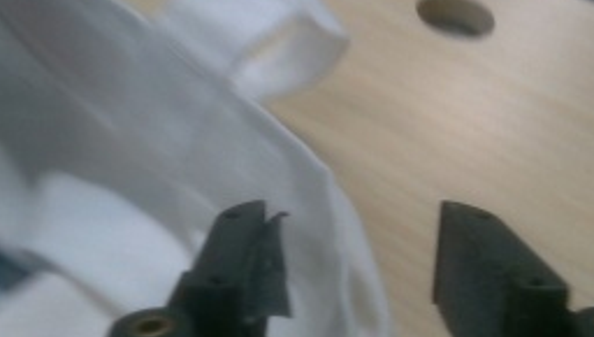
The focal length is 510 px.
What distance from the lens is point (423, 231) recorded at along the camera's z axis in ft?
0.684

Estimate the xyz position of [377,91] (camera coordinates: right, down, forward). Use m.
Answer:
(0.041, -0.039, 0.262)

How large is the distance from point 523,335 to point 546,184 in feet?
0.601

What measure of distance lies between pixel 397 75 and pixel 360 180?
77 millimetres

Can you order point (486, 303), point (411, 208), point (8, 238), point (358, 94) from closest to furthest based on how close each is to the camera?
point (486, 303), point (8, 238), point (411, 208), point (358, 94)

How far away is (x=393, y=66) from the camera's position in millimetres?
277

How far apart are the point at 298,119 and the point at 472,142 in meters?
0.085

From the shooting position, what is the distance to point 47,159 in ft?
0.625

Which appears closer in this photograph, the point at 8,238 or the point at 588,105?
the point at 8,238

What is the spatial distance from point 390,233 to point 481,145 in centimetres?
7.4

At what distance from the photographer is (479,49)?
0.963 feet

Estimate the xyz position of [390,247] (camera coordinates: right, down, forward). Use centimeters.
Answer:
(3.8, 3.2, 20.2)

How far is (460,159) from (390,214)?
5.1 centimetres

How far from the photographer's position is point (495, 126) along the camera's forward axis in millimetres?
254

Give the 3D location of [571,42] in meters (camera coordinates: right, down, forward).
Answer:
(0.167, -0.075, 0.307)

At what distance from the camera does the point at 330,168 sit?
0.741 ft

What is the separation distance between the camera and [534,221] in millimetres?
217

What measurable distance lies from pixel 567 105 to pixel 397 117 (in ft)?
0.319

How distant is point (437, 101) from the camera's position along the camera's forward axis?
26.2 cm

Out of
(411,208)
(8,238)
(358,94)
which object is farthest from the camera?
(358,94)

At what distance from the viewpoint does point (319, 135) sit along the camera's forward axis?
0.238 m

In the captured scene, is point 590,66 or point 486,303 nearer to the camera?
point 486,303

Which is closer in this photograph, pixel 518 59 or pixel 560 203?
pixel 560 203
